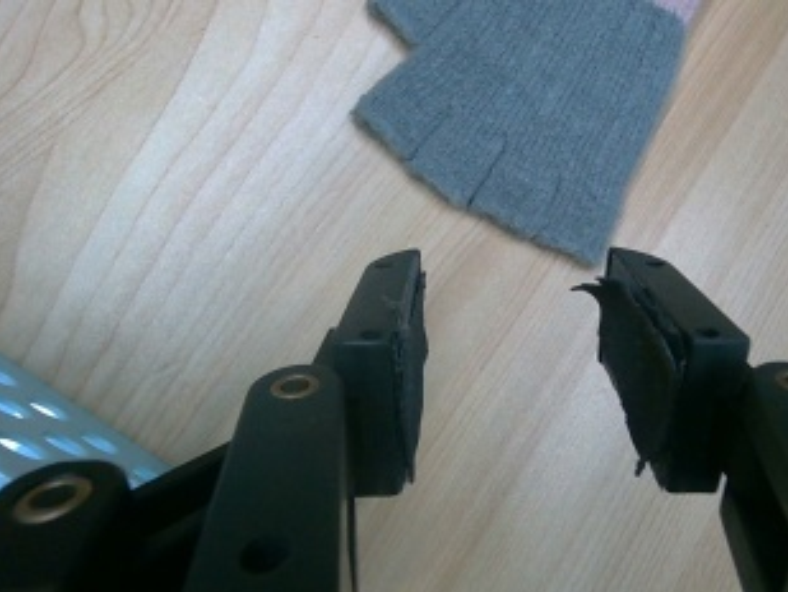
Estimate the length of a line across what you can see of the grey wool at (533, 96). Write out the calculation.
Actual size ≈ 8.8 cm
Edges: (414, 48), (646, 143)
Size in pixels = √((646 - 414)² + (143 - 48)²) = 251 px
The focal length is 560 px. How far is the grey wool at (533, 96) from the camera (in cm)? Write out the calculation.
Distance = focal length · actual size / size in pixels = 560 · 8.8 / 251 = 19.6 cm
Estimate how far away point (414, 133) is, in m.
0.18
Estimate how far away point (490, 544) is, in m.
0.17
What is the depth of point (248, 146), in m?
0.18
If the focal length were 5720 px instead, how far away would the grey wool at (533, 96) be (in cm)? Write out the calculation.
Distance = focal length · actual size / size in pixels = 5720 · 8.8 / 251 = 200.5 cm
